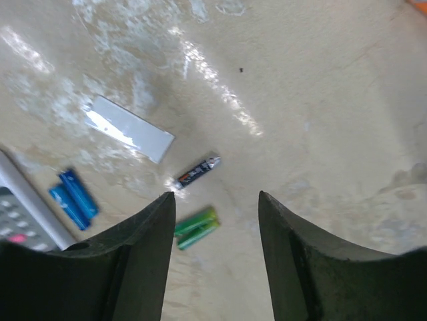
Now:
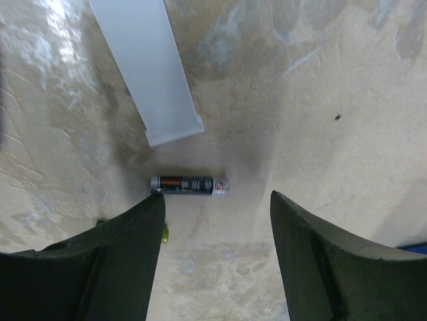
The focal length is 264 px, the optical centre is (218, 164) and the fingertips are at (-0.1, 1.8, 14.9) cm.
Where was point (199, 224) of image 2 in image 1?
[231, 193]
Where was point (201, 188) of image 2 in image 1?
[203, 169]
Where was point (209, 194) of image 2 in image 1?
[211, 169]
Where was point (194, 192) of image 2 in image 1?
[200, 173]
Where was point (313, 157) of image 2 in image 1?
[256, 101]
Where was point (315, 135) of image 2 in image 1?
[240, 89]
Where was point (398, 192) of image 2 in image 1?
[360, 70]
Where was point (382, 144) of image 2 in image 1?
[295, 56]
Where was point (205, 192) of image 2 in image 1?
[206, 170]
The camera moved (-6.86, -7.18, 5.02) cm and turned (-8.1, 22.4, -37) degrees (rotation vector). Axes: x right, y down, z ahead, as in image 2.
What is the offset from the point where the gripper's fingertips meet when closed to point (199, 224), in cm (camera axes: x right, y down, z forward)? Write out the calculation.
Same point in image 1: (231, 193)
Lens distortion: small
With the camera's turn undone = (231, 193) rotated by (8.1, -22.4, 37) degrees = (122, 126)
Disparity in y = 126 - 224 = -98 px
Pixels from centre = 126 - 164 = -38 px
Depth = (focal length * move down - pixels from centre * move ahead) / disparity = (264 * (-7.18) - (-38) * 5.02) / (-98) = (-1895.52 - (-190.76)) / (-98) = -1704.76 / (-98) = 17.4 cm
Right of the camera = (x - centre x) * depth / focal length = (199 - 218) * 17.4 / 264 = -1.3 cm
Down from the camera = (y - centre y) * depth / focal length = (224 - 164) * 17.4 / 264 = 4.0 cm
Offset = (right, down, depth) - fingertips = (-1.3, 4.0, 17.4) - (-0.1, 1.8, 14.9) = (-1.2, 2.2, 2.5) cm
Is that point where the fingertips would close? no
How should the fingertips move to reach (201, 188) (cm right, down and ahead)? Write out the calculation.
Same point in image 1: (203, 169)
Lens distortion: small
With the camera's turn undone = (203, 169) rotated by (8.1, -22.4, 37) degrees = (111, 86)
Disparity in y = 86 - 188 = -102 px
Pixels from centre = 86 - 164 = -78 px
Depth = (focal length * move down - pixels from centre * move ahead) / disparity = (264 * (-7.18) - (-78) * 5.02) / (-102) = (-1895.52 - (-391.56)) / (-102) = -1503.96 / (-102) = 14.7 cm
Right of the camera = (x - centre x) * depth / focal length = (201 - 218) * 14.7 / 264 = -0.9 cm
Down from the camera = (y - centre y) * depth / focal length = (188 - 164) * 14.7 / 264 = 1.3 cm
Offset = (right, down, depth) - fingertips = (-0.9, 1.3, 14.7) - (-0.1, 1.8, 14.9) = (-0.8, -0.5, -0.2) cm
Is that point where the fingertips would close? yes
